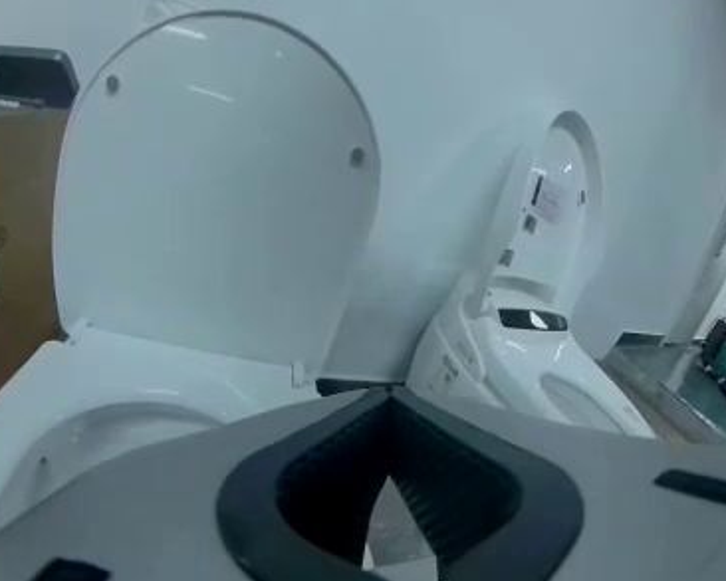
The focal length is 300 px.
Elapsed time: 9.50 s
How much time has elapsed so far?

9.50 s

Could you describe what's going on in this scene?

White bathroom fixtures with their lids raised stand against a pale wall, and one of them has a dark panel near its hinge. A grey and black gripper fills the bottom of the view. Part of a brown surface shows at the left edge, and there is a shiny floor area off to the right.

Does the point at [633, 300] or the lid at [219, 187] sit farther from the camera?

the point at [633, 300]

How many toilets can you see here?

There are two toilets.

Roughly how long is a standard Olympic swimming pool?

An Olympic swimming pool is 50 metres long.

